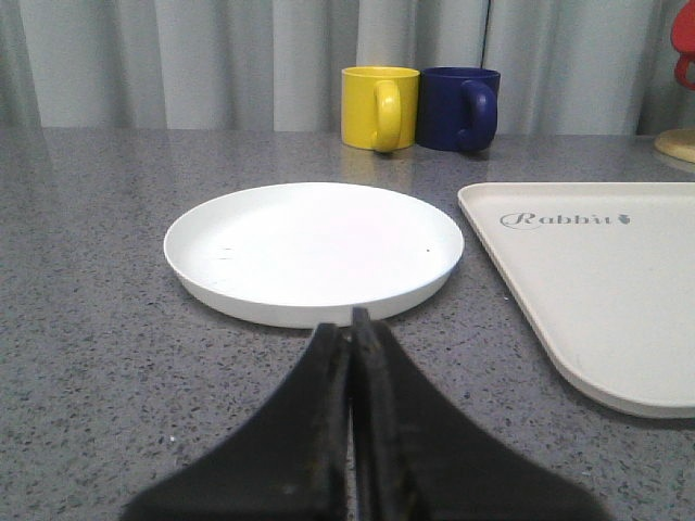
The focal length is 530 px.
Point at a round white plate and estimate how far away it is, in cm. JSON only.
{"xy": [313, 248], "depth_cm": 35.8}
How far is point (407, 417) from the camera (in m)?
0.078
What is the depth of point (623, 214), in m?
0.408
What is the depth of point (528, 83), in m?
0.656
